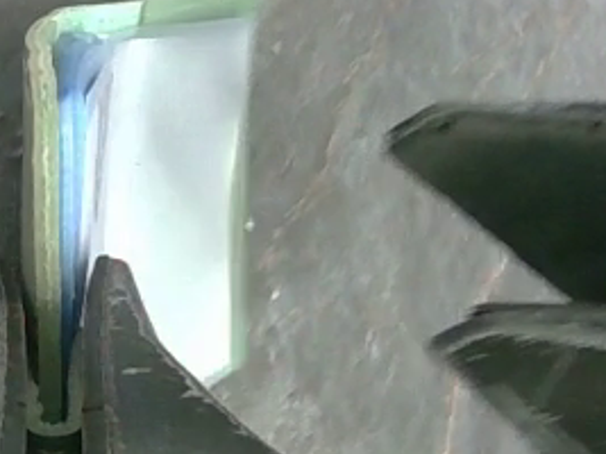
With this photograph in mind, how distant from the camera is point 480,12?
1.451ft

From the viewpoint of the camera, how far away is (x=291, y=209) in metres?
0.310

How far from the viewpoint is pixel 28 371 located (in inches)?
3.95

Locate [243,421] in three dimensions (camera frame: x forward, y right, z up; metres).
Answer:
(0.285, -0.018, -0.055)

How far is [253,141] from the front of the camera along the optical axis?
293mm

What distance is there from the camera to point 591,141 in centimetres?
20.2

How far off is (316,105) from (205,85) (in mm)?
132

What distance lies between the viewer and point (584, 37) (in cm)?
55.8

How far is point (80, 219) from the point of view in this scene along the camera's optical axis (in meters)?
0.128

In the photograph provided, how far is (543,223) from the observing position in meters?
0.218

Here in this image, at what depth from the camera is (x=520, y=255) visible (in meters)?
0.225

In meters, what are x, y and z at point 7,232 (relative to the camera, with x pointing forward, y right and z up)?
(0.209, -0.065, -0.002)

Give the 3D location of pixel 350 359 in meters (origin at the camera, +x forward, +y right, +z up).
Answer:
(0.335, 0.013, -0.043)
